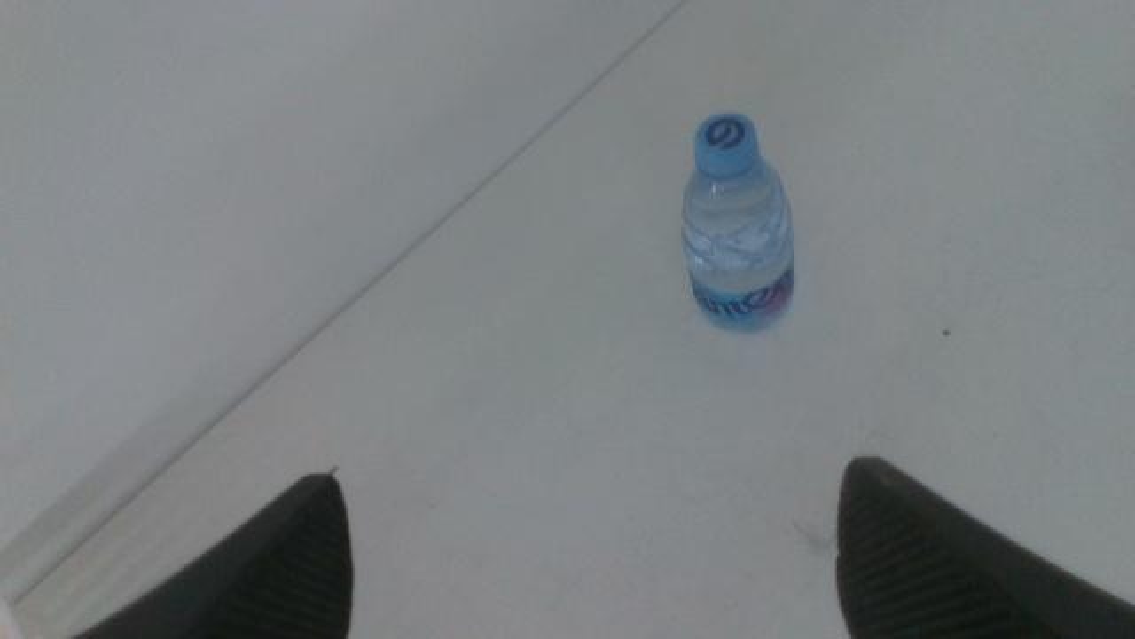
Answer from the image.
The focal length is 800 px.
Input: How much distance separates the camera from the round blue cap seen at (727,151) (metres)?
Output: 0.401 metres
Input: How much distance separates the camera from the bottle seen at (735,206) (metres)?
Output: 0.419 metres
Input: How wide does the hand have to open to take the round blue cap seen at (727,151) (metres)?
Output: 0.031 metres
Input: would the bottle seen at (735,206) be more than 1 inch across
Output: yes
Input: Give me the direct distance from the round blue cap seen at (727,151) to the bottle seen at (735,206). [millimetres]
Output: 31 millimetres
